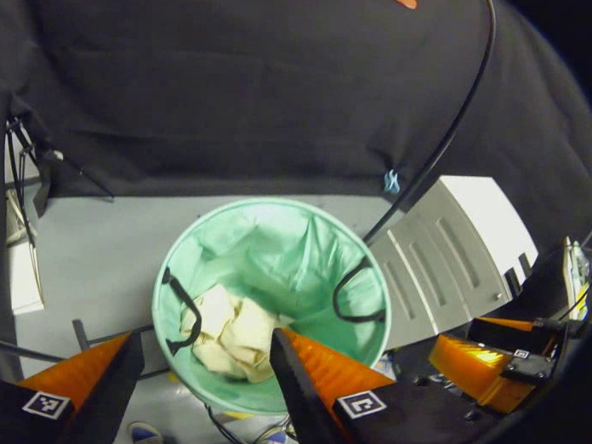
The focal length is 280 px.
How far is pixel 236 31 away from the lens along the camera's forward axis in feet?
1.767

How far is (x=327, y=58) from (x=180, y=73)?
42.9 centimetres

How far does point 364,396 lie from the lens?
0.257ft

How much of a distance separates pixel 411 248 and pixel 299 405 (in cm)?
70.4

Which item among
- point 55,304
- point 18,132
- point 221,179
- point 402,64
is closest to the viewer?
point 18,132

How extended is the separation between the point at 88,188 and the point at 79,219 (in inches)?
5.69

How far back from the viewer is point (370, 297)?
0.470 meters

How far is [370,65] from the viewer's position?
2.311 feet

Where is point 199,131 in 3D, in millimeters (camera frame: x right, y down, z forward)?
(-303, -346, 815)

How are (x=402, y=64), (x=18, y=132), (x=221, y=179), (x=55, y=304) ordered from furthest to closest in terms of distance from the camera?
1. (x=221, y=179)
2. (x=402, y=64)
3. (x=55, y=304)
4. (x=18, y=132)

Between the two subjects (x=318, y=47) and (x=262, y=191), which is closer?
(x=318, y=47)

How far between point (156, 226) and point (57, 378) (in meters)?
0.911

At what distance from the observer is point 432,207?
658 millimetres

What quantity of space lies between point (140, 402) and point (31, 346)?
1.215 ft

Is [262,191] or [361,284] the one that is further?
[262,191]

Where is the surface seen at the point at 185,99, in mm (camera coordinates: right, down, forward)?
(-302, -421, 690)

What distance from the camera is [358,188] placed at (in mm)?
1339

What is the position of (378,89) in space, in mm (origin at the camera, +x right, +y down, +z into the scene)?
(317, -489, 803)

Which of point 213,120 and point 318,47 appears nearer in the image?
point 318,47

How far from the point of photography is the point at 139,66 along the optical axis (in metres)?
0.531

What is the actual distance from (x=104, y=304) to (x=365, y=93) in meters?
1.123

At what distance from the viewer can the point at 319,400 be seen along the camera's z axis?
83mm

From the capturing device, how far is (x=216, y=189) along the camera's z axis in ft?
3.490
